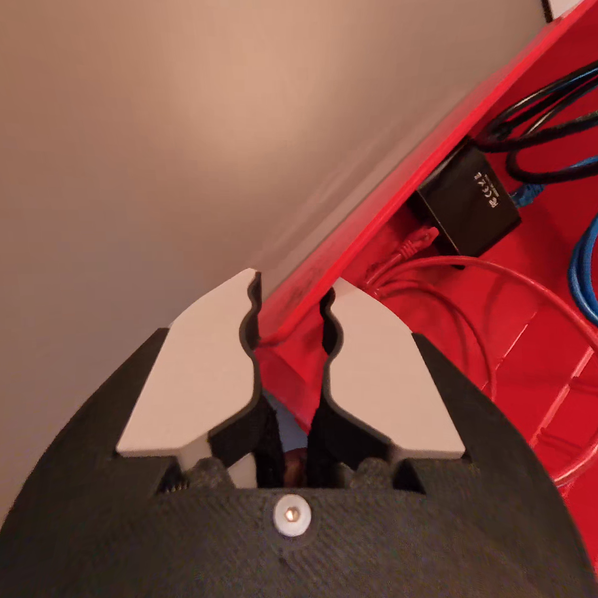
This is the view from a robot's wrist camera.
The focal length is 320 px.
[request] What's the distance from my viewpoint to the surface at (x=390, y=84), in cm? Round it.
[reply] I'd estimate 23 centimeters.
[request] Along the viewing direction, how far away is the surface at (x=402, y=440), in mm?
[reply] Somewhere near 66 millimeters.
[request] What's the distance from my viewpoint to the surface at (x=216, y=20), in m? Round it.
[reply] 0.18 meters, roughly.
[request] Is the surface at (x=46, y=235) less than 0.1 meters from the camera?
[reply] no
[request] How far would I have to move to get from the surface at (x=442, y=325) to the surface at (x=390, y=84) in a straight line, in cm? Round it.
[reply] roughly 18 centimeters
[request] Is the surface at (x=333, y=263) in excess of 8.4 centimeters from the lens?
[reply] yes
